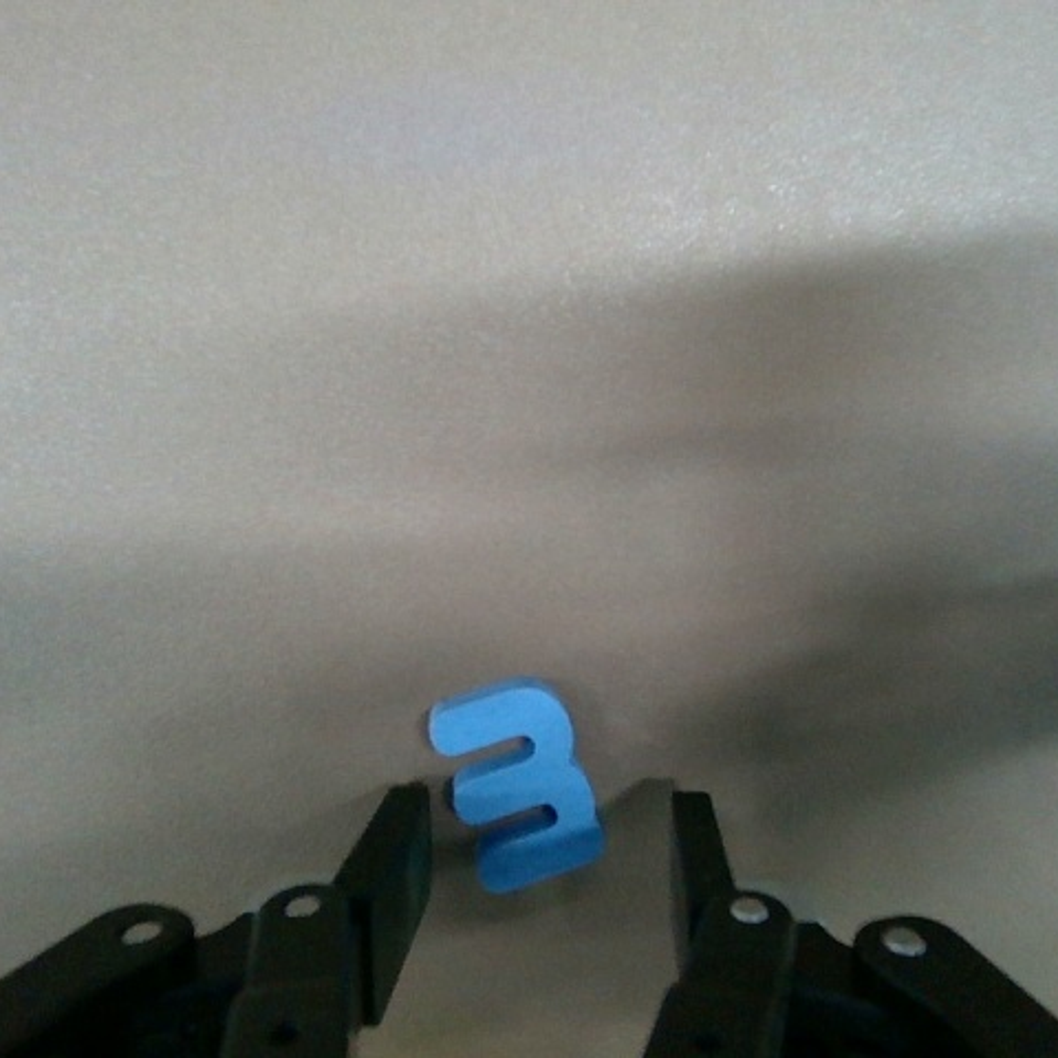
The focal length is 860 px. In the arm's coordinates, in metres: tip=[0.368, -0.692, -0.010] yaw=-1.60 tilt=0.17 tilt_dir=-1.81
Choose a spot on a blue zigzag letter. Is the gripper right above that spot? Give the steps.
Blue zigzag letter: pixel (538, 783)
Where the gripper would land: (548, 861)
Error right in the image ≈ -0.003 m
Error up in the image ≈ 0.020 m
Image right, in the arm's axes = (cos(yaw), sin(yaw)) = (cos(-1.60), sin(-1.60)) = (-0.029, -1.000)
Image up, in the arm's axes = (-sin(yaw), cos(yaw)) = (1.000, -0.029)
Move = error right · image right + error up · image up = -0.003 · (-0.029, -1.000) + 0.020 · (1.000, -0.029) = (0.020, 0.002) m
New position = tip + move = (0.368, -0.692) + (0.020, 0.002) = (0.388, -0.690) m
Length of the move = √(0.020² + 0.002²) = 0.02010 m
Lined up (within 0.02 m)? 0.02010 ≥ 0.02, so no
